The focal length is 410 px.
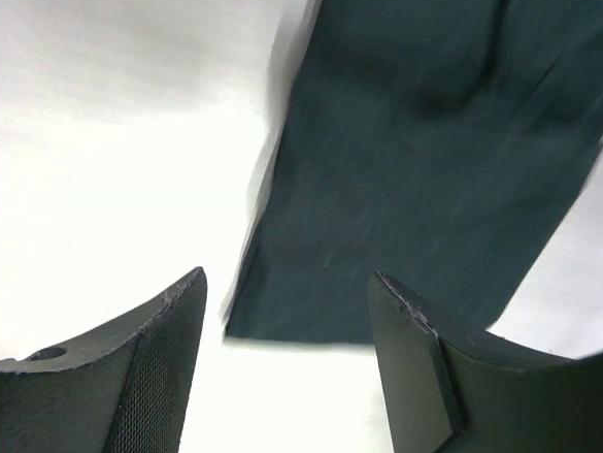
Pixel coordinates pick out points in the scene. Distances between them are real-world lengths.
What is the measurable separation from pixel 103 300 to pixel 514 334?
0.385 m

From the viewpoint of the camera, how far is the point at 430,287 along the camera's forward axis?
337mm

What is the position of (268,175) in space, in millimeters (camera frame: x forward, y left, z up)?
(255, 21, 32)

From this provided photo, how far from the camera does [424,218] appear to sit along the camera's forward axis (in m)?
0.299

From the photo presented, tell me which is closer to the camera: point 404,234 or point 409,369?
point 409,369

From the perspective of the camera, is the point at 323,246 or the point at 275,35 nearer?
the point at 275,35

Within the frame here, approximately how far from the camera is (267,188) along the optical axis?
0.849ft

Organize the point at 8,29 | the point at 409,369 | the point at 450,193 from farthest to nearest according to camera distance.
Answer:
the point at 450,193
the point at 8,29
the point at 409,369

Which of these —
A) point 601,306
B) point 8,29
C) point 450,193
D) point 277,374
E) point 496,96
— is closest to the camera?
point 8,29

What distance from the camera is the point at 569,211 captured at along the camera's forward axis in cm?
34.0

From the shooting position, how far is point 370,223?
289 millimetres

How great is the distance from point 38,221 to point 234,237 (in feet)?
0.376

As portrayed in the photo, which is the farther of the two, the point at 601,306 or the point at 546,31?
the point at 601,306

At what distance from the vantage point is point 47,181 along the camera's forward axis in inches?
8.71

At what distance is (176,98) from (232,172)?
53mm

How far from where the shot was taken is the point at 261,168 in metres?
0.251

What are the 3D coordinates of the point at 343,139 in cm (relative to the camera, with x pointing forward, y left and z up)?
(25.2, -2.6, 5.4)

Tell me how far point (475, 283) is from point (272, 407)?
0.699ft

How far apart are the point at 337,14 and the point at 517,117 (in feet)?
0.481

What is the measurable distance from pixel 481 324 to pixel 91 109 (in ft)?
1.162

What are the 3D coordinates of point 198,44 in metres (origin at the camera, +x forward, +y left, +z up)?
(0.208, 0.053, 0.094)

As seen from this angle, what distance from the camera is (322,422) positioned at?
1.323ft

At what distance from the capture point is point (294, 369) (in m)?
0.353
